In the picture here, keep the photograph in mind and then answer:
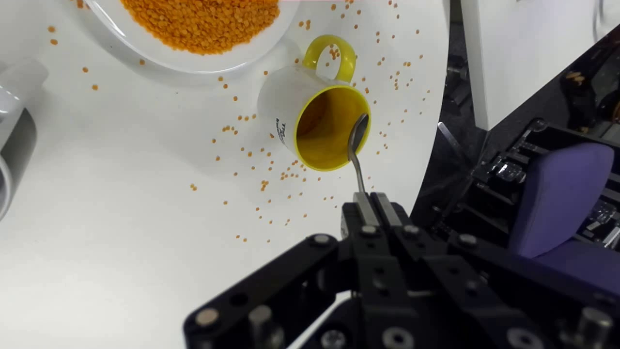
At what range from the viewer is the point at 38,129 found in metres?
0.273

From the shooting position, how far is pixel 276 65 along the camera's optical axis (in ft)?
1.136

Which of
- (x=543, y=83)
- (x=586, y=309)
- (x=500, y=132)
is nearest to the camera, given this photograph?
(x=586, y=309)

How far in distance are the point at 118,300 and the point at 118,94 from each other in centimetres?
23.5

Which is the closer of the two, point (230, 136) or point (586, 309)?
point (586, 309)

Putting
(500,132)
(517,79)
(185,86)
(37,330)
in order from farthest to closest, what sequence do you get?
(500,132), (517,79), (37,330), (185,86)

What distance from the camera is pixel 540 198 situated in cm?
113.2

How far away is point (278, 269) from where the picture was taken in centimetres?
10.3

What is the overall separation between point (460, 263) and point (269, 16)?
28.2cm

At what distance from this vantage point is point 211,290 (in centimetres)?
43.7

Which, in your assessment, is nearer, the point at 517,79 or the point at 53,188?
the point at 53,188

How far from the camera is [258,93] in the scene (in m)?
0.351

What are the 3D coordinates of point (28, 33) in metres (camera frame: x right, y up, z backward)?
(-0.205, 0.104, -0.246)

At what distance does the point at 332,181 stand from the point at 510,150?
188.8 centimetres

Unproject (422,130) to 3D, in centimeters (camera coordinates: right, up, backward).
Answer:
(17.6, 6.5, -49.8)

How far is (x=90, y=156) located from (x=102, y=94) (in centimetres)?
5.9

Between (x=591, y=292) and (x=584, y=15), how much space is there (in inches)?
24.57

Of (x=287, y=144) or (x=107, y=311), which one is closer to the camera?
(x=287, y=144)

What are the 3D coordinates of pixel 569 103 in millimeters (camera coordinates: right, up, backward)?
(1652, 440, -2070)

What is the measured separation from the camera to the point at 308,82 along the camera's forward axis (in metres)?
0.299

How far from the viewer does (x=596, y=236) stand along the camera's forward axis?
1487 millimetres

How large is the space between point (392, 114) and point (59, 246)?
16.19 inches

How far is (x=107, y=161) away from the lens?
0.309 m
